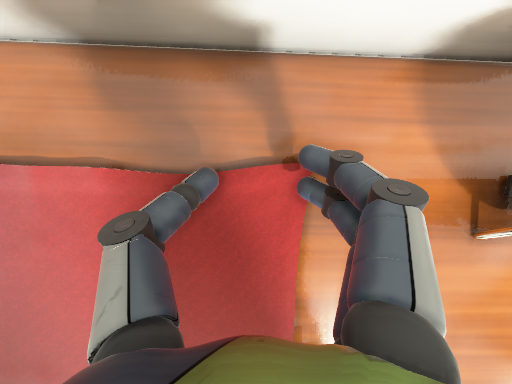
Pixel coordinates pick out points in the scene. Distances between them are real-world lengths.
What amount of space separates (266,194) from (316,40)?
116 millimetres

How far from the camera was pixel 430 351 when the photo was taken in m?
0.03

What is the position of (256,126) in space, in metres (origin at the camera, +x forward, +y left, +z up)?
(0.146, 0.000, 0.052)

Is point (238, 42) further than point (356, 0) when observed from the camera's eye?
Yes

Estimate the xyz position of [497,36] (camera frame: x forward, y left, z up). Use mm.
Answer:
(124, -161, 104)

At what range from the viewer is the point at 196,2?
104 mm

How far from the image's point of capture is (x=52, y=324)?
154mm

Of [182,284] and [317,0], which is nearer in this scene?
[317,0]

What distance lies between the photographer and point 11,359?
0.510 ft

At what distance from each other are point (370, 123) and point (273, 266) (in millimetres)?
140

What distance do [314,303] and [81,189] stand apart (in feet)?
0.69

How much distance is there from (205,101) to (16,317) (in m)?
0.23

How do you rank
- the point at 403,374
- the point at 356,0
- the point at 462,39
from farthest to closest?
the point at 462,39 → the point at 356,0 → the point at 403,374

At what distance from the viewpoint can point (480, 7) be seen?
10.3 cm

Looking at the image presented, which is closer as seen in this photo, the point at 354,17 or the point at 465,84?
the point at 354,17

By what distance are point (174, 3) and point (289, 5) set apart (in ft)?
0.21

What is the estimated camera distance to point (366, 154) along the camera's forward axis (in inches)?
5.95

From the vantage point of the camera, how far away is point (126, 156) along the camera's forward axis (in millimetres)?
146

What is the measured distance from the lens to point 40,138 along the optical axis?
142mm

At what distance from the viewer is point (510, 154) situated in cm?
15.5

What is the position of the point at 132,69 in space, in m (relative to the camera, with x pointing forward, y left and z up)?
(0.139, 0.093, 0.092)

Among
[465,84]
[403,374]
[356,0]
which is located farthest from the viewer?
[465,84]

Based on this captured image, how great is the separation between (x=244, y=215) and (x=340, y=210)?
75 mm
